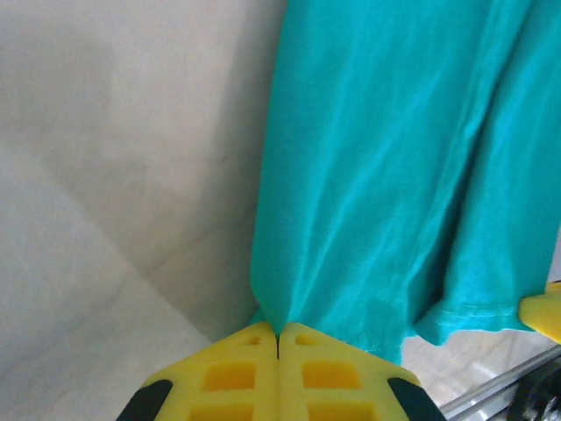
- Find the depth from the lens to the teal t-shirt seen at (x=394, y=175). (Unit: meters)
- Roughly 0.125 meters.
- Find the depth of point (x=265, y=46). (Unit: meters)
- Roughly 0.087 meters.
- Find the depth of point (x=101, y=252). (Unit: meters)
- Roughly 0.080 meters.
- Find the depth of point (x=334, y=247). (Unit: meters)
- Roughly 0.115 meters.
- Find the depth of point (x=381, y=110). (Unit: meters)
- Roughly 0.108 meters.
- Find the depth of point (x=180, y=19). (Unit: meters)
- Roughly 0.075 meters.
